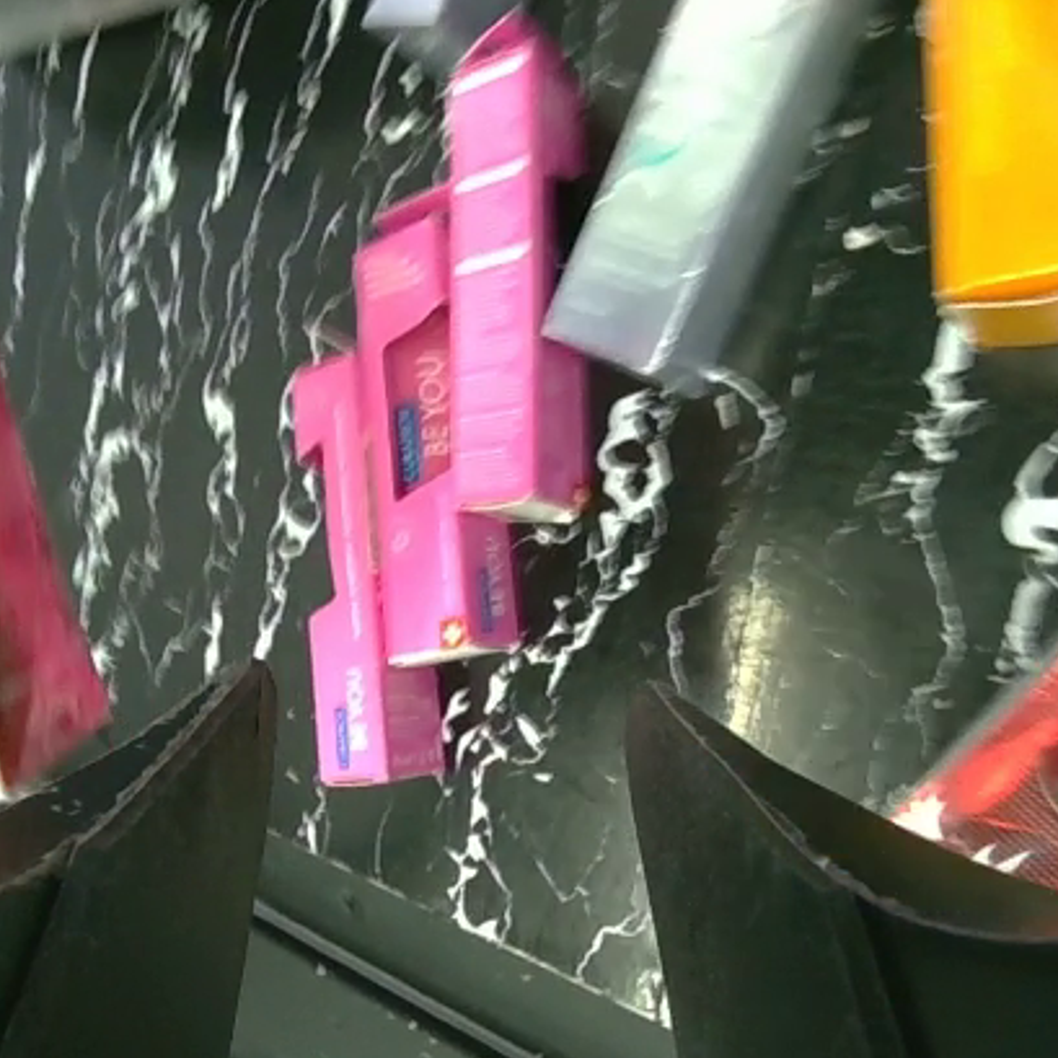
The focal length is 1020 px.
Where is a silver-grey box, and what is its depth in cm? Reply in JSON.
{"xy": [764, 32], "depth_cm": 29.3}
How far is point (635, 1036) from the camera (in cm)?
33.7
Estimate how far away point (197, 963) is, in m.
0.114
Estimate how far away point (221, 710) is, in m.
0.128
